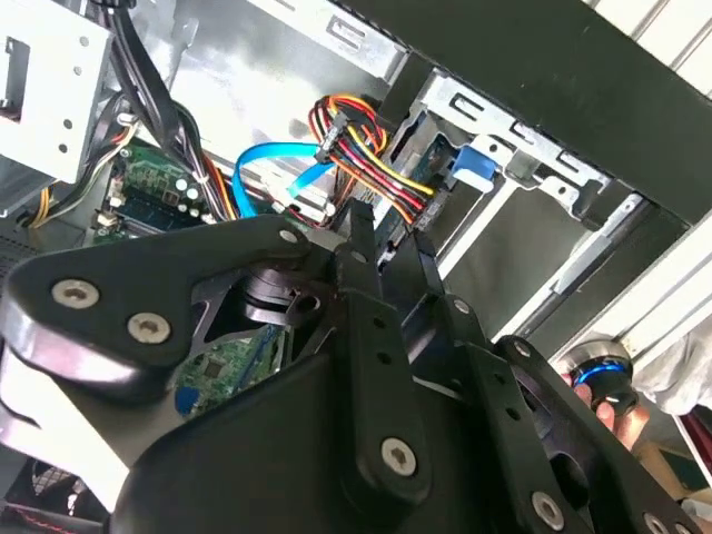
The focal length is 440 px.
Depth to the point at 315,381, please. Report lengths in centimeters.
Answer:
Around 7.8 centimeters.
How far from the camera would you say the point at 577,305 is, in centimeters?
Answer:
19.0 centimeters, roughly.
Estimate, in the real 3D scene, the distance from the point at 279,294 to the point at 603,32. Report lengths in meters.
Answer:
It comes to 0.125 meters.
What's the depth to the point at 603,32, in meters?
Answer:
I'd estimate 0.133 meters.
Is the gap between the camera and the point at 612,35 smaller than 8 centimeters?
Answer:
No
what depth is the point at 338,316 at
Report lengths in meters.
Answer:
Approximately 0.094 meters.
